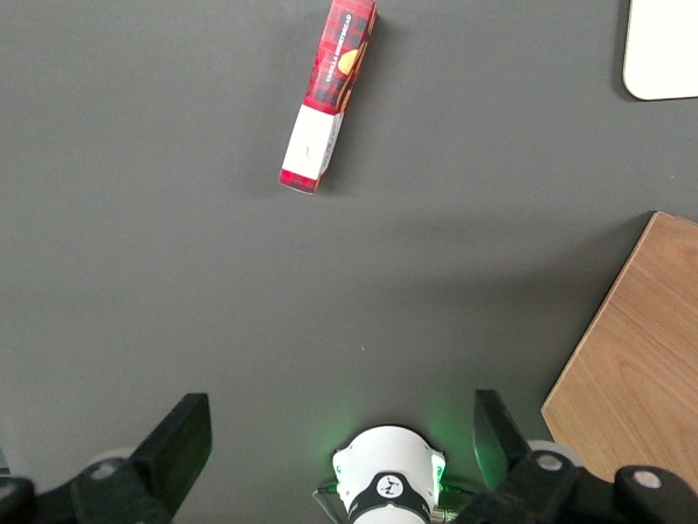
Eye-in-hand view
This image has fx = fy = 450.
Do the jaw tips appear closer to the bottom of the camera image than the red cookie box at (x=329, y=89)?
Yes.
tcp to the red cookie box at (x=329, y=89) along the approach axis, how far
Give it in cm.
The red cookie box at (x=329, y=89) is 33.9 cm ahead.
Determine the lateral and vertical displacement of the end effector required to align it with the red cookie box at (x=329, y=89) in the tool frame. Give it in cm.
In the gripper's own frame, pointing the fingers straight at the red cookie box at (x=329, y=89) calls for a shift of 3.1 cm left and 16.5 cm up.
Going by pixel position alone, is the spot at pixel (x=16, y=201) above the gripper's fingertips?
Yes.
